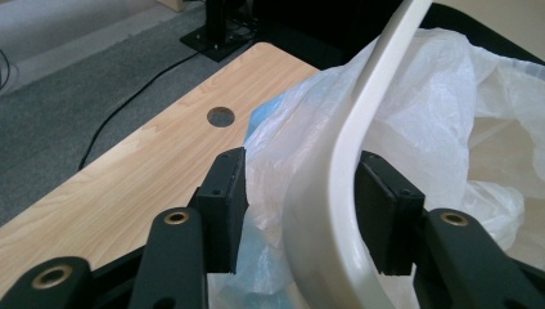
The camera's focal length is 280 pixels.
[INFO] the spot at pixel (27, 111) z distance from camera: 1218 millimeters.
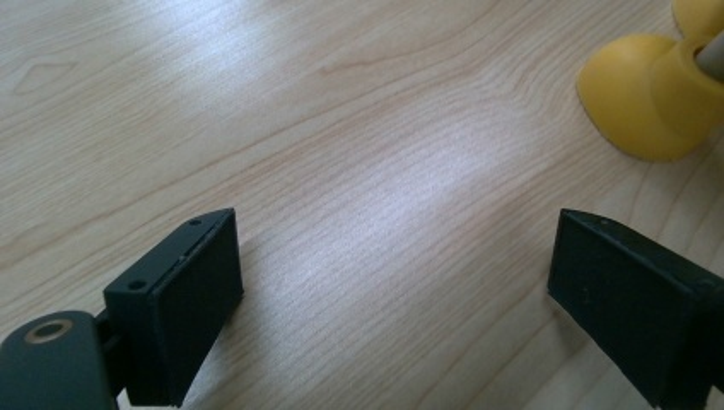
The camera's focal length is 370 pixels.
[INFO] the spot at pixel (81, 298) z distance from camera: 97 millimeters.
